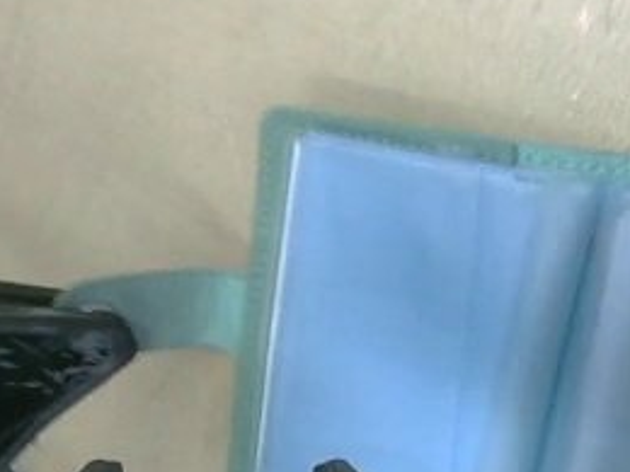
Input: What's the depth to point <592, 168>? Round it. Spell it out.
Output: Nineteen centimetres.
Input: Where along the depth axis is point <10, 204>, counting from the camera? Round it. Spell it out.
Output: Thirty-one centimetres.
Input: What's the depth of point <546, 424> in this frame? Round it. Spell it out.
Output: Eighteen centimetres.
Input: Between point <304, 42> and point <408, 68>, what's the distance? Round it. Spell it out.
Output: Three centimetres.
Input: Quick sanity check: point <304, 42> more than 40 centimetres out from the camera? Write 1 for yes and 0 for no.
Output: 0
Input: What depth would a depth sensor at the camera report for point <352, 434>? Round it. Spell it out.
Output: Twenty-one centimetres.
